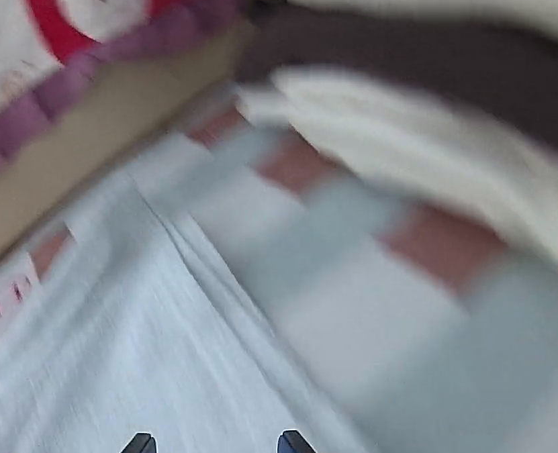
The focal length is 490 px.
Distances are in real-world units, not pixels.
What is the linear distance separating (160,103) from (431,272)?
0.340 m

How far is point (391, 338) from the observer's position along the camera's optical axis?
0.222 m

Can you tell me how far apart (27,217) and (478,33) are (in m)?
0.426

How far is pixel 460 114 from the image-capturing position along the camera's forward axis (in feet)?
0.662

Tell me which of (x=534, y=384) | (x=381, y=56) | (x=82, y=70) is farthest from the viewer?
(x=82, y=70)

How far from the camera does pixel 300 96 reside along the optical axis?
299 millimetres

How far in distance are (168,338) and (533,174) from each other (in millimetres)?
209

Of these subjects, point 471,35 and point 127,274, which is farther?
point 127,274

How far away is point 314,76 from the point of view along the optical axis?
281 mm

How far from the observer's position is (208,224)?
1.139 feet

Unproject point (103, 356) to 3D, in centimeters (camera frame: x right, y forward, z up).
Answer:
(-10.7, 29.0, -7.7)

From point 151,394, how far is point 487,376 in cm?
17.1

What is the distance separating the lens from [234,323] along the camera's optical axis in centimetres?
26.9

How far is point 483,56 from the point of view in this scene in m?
0.181

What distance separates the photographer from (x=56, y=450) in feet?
0.807

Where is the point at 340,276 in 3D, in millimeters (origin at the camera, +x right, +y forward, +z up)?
(32, 264, -26)

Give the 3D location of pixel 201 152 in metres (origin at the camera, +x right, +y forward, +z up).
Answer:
(-0.066, 0.433, 0.065)

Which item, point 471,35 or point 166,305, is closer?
point 471,35

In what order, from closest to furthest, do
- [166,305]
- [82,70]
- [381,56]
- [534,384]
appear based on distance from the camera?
1. [534,384]
2. [381,56]
3. [166,305]
4. [82,70]

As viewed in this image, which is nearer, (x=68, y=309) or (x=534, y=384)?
(x=534, y=384)

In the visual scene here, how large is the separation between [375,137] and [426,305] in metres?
0.090

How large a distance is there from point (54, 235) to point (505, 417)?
40.1 centimetres

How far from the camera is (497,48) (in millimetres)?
175
